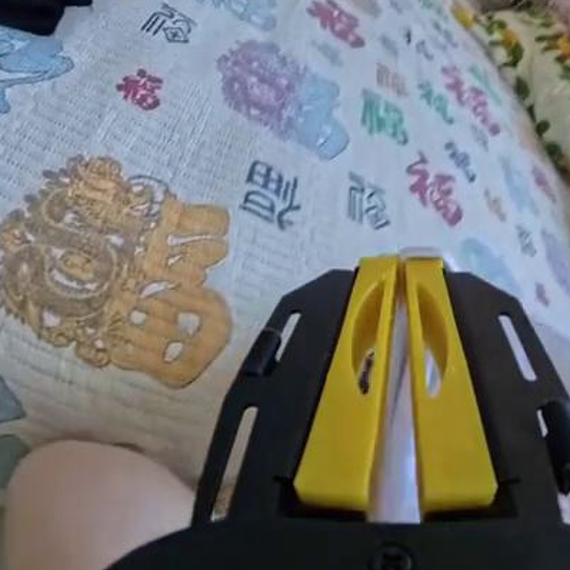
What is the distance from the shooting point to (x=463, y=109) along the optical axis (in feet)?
2.673

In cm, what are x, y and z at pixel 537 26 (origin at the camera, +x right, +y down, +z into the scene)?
(105.1, -115.6, 128.2)

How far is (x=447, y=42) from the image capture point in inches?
39.82

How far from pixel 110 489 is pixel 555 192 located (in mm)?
1253

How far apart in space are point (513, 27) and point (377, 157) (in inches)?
55.25

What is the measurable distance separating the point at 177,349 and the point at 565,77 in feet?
5.243

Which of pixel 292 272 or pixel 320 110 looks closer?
pixel 292 272

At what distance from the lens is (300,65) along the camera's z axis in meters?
0.561

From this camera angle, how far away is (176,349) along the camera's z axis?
13.01 inches

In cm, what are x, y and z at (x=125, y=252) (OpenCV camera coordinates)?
(-14.0, -2.6, 34.4)

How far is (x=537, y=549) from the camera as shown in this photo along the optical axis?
0.043 meters

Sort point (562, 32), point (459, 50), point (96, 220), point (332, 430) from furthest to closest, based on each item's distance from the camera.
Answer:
point (562, 32)
point (459, 50)
point (96, 220)
point (332, 430)

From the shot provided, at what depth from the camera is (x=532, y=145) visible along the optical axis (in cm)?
105.8

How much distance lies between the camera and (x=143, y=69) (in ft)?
1.358

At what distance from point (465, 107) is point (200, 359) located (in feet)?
2.763

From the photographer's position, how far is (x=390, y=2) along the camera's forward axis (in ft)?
2.953

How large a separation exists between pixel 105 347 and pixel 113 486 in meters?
0.101

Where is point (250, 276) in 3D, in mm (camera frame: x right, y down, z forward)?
(-33, -8, 391)

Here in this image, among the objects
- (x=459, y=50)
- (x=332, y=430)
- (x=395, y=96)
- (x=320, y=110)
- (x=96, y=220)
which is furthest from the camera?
(x=459, y=50)

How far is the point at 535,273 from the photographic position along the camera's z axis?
26.75 inches

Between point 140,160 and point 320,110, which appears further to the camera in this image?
point 320,110

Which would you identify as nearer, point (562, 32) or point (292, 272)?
point (292, 272)

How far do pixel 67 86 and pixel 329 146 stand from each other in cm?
32.8
